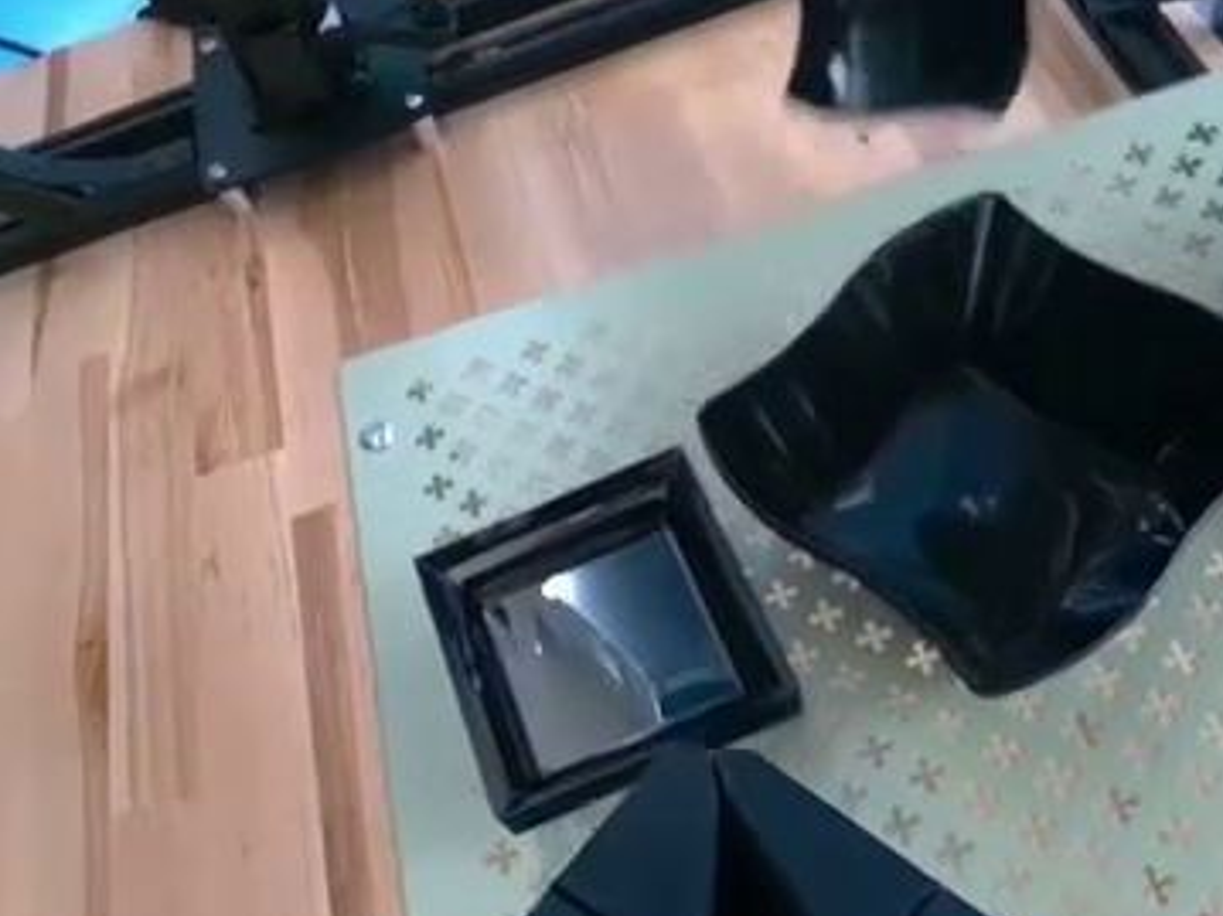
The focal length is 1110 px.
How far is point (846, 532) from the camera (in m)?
0.229
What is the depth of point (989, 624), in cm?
21.0
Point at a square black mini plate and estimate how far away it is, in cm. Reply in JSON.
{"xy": [614, 662], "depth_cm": 22.9}
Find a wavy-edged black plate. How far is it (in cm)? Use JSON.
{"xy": [993, 434], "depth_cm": 24.4}
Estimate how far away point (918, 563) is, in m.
0.224
